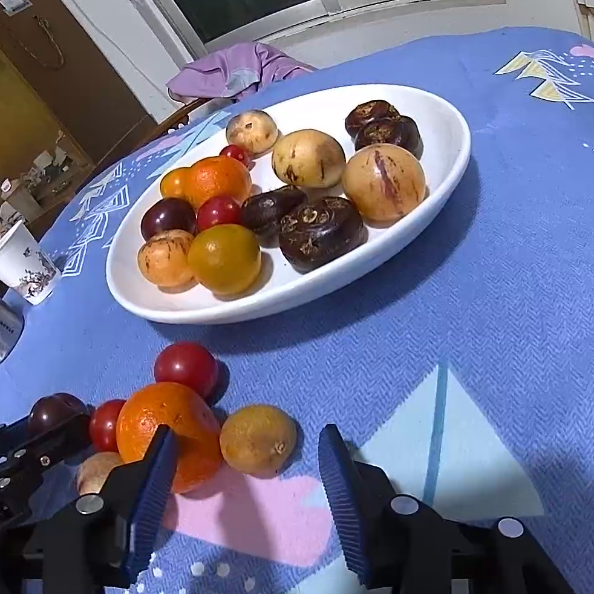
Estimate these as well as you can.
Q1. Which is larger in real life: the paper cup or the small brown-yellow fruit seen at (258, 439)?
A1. paper cup

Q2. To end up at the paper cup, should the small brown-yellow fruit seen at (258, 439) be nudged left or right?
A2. left

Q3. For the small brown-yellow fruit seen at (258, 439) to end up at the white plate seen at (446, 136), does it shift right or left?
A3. right

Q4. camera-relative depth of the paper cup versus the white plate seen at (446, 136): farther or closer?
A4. farther

